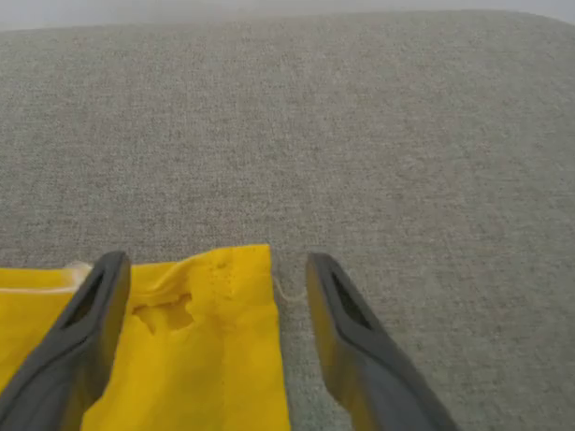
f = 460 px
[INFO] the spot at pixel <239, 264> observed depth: 14.3 cm
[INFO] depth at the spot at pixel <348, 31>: 28.3 cm
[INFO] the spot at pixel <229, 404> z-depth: 12.3 cm
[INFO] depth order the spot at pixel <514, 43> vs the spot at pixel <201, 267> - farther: The spot at pixel <514, 43>
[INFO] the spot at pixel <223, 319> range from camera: 13.5 cm
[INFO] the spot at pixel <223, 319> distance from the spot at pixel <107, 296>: 5.5 cm
